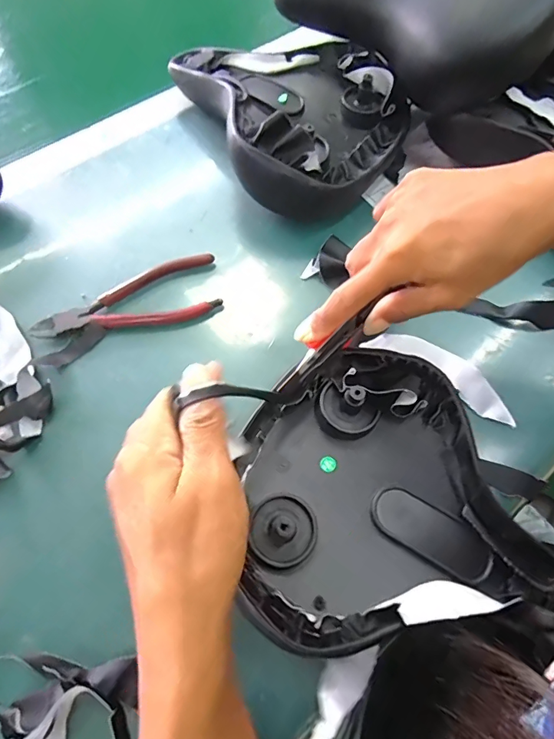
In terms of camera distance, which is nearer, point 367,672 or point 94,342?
point 367,672

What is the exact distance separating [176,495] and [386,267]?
6.12 inches

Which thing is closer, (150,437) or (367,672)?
(150,437)

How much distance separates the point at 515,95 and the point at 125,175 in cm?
39.5

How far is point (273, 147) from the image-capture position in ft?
1.195

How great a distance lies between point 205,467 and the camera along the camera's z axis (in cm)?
18.1

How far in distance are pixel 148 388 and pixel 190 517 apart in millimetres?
198

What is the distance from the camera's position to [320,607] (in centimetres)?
23.6

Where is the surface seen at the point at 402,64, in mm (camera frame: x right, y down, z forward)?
(113, -275, 390)

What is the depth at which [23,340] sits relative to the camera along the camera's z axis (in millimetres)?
352

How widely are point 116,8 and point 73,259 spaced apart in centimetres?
113.1

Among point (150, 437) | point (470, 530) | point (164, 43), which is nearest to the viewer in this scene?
point (150, 437)

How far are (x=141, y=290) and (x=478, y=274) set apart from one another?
27.3 cm

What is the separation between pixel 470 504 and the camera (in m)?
0.261

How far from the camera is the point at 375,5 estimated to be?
1.257ft

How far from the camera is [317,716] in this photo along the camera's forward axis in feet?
0.836

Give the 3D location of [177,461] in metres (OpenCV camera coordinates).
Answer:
(-0.043, 0.040, 0.188)

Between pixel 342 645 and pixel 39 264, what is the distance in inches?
15.17

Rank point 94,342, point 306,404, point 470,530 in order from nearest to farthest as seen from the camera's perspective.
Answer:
1. point 470,530
2. point 306,404
3. point 94,342

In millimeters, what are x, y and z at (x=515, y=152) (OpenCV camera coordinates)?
(222, -201, 401)

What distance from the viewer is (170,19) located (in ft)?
3.910

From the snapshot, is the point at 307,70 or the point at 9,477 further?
the point at 307,70

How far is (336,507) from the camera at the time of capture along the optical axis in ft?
0.878
